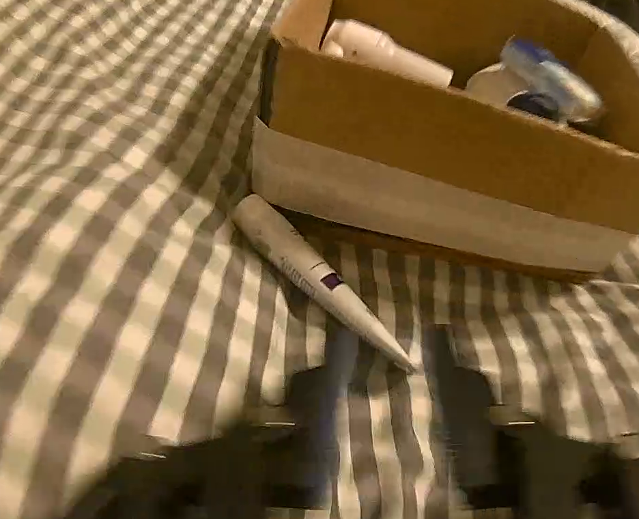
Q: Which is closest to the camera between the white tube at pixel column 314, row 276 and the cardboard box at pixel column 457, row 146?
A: the cardboard box
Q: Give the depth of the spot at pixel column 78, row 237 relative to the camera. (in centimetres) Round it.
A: 12 cm
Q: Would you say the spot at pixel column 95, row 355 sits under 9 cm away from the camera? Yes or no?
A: no
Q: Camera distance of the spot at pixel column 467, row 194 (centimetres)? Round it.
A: 17 cm
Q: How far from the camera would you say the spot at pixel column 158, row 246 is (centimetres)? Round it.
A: 14 cm
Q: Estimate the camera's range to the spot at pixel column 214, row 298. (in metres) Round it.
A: 0.15 m
